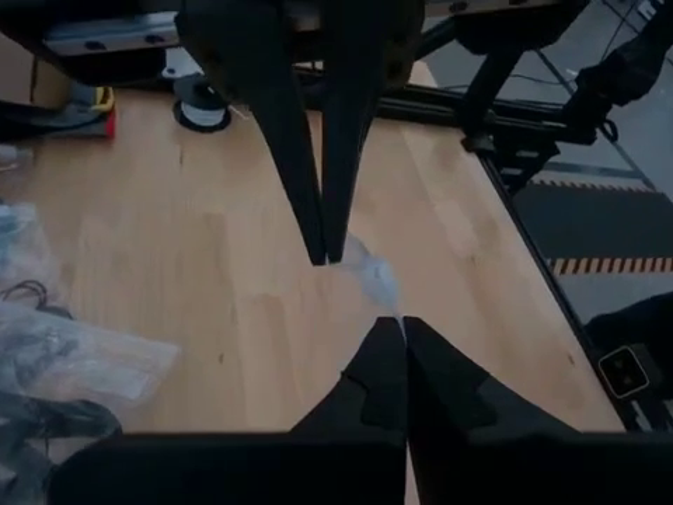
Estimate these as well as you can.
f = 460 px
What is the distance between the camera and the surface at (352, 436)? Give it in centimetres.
3.5 cm
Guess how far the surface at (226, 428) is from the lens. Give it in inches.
13.7 in
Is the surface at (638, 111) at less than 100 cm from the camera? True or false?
False
